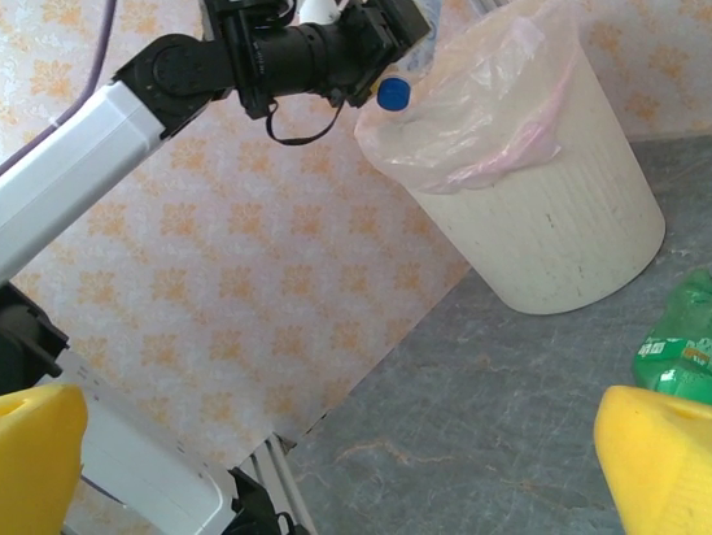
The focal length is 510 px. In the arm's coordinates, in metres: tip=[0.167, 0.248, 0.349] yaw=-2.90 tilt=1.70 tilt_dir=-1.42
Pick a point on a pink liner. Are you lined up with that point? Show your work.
Pink liner: pixel (492, 107)
Where the gripper would land if lowered vertically: below the picture
Error right in the picture ~ 0.122 m
Error up in the picture ~ 0.388 m
Picture right, in the arm's axes = (cos(yaw), sin(yaw)) = (cos(-2.90), sin(-2.90)) = (-0.971, -0.239)
Picture up, in the arm's axes = (-sin(yaw), cos(yaw)) = (0.239, -0.971)
Move = error right * picture right + error up * picture up = 0.122 * (-0.971, -0.239) + 0.388 * (0.239, -0.971) = (-0.026, -0.406) m
Target = tip + move = (0.167, 0.248) + (-0.026, -0.406) = (0.141, -0.158) m
Length of the move = sqrt((-0.026)**2 + (-0.406)**2) = 0.407 m
Lined up (within 0.02 m)? 0.407 >= 0.02, so no
